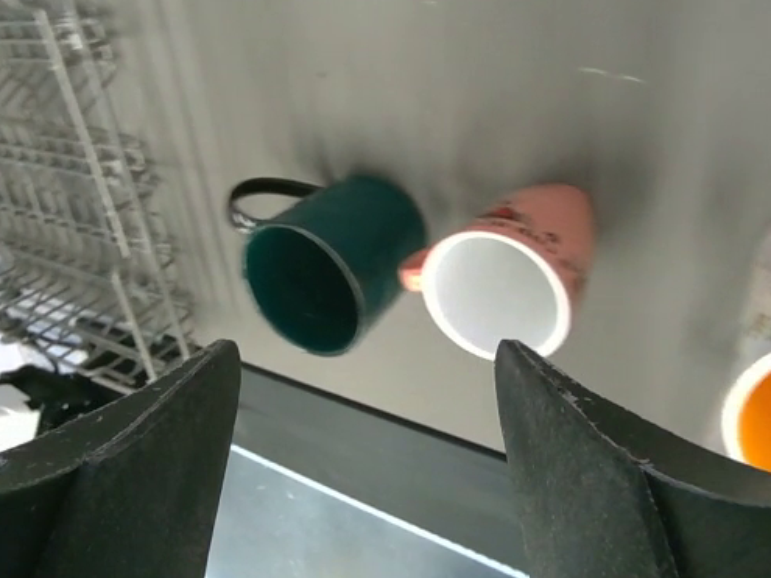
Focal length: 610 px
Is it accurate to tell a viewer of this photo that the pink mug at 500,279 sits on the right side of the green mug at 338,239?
yes
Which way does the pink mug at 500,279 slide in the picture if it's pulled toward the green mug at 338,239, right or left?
left
